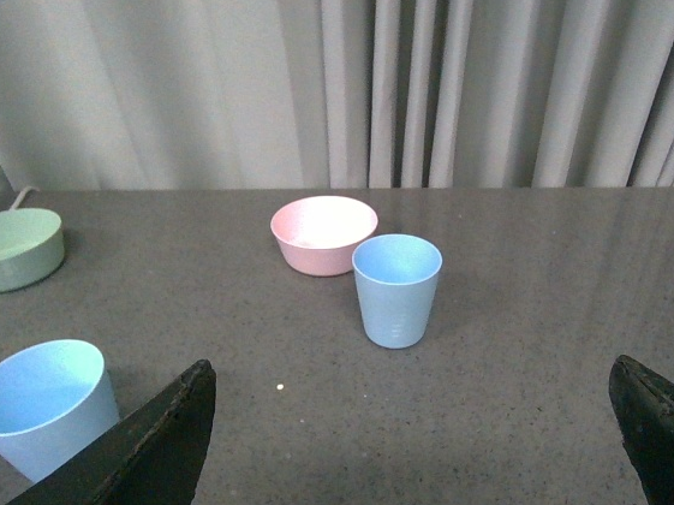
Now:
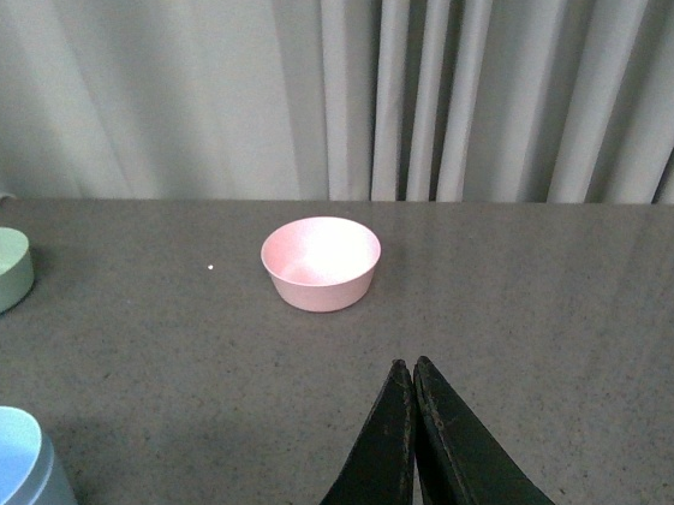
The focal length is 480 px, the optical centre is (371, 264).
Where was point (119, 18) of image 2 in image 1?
[141, 23]
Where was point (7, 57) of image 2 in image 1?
[40, 59]
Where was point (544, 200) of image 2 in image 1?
[528, 185]
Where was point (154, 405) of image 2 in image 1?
[178, 350]
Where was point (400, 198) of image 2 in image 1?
[395, 186]
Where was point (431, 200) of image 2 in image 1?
[424, 186]
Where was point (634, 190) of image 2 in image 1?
[610, 175]
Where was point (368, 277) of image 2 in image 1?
[367, 242]
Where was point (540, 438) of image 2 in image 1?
[520, 369]
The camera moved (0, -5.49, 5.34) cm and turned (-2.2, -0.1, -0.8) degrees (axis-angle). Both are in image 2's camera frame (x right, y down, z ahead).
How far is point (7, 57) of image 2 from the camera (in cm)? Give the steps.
Match in image 1: (40, 59)
Lens distortion: small
Corrected for the turn = (40, 59) rotated by (2.2, 0.1, 0.8) degrees = (38, 32)
Disparity in x = 38 - 7 = 31 px
Pixels from centre = 38 - 371 = -333 px
Depth = (focal length * move right - pixels from centre * move ahead) / disparity = (480 * 0 - (-333) * 5.34) / 31 = (0 - (-1778.22)) / 31 = 1778.22 / 31 = 57.4 cm
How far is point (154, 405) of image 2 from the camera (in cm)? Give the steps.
Match in image 1: (178, 350)
Lens distortion: small
Corrected for the turn = (178, 350) rotated by (2.2, 0.1, 0.8) degrees = (179, 328)
Disparity in y = 328 - 405 = -77 px
Pixels from centre = 328 - 264 = 64 px
Depth = (focal length * move down - pixels from centre * move ahead) / disparity = (480 * (-5.49) - 64 * 5.34) / (-77) = (-2635.2 - 341.76) / (-77) = -2976.96 / (-77) = 38.7 cm
